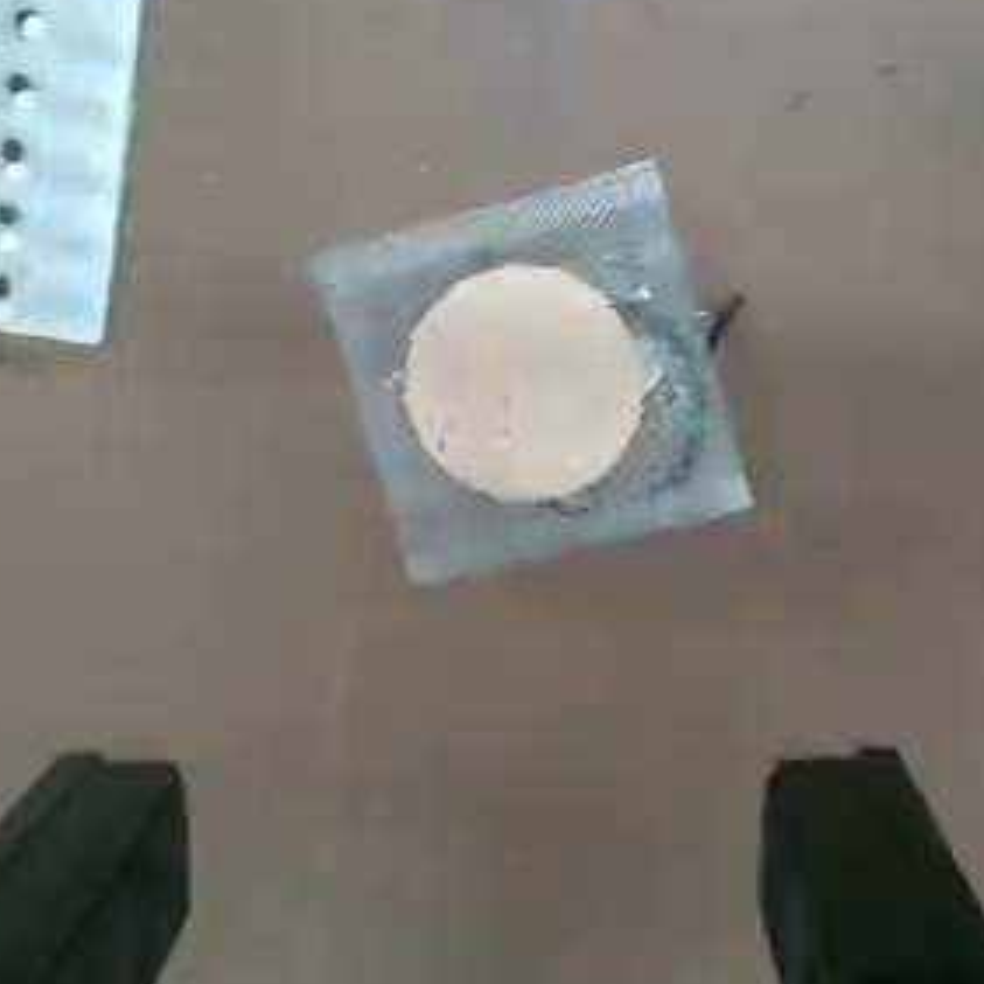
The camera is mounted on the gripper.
Q: What does the tan disc measure across? Don't use digits.
A: Eighty-two millimetres
Q: Find the depth of the tan disc. Don't use digits.
A: Four hundred sixty-eight millimetres
